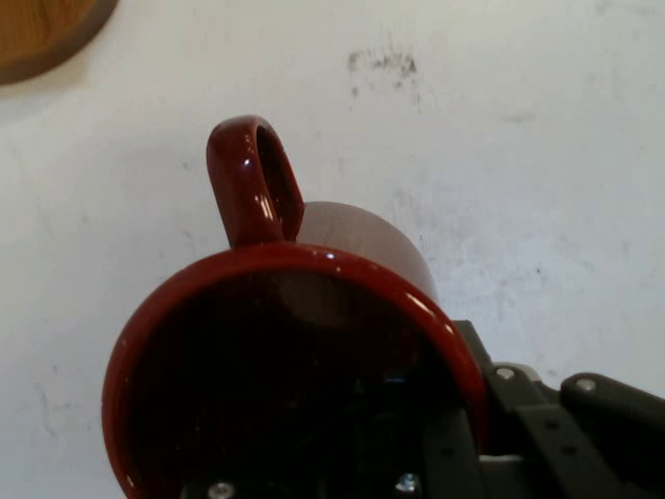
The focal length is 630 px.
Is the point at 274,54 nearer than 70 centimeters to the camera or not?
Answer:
yes
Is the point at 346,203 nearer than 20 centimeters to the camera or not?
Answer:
no
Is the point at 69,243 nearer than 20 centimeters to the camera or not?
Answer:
no
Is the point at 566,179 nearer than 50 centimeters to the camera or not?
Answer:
yes
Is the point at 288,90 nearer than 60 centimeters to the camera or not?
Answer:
yes
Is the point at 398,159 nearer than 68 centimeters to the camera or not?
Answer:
yes
